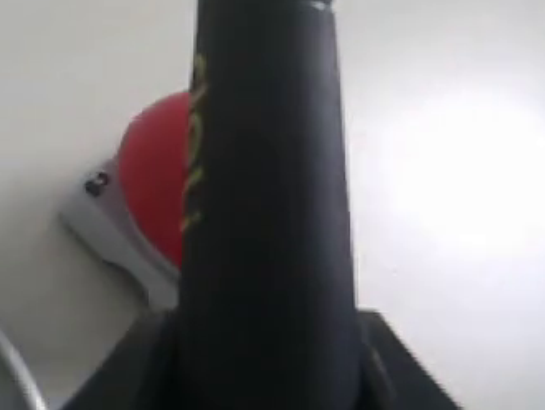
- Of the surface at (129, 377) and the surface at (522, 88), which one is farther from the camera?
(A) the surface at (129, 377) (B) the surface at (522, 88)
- B
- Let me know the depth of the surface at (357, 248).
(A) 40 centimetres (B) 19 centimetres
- A
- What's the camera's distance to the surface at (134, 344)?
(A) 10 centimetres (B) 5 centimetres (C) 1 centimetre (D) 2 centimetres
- A
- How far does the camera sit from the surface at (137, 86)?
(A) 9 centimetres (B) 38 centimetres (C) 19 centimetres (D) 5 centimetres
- B
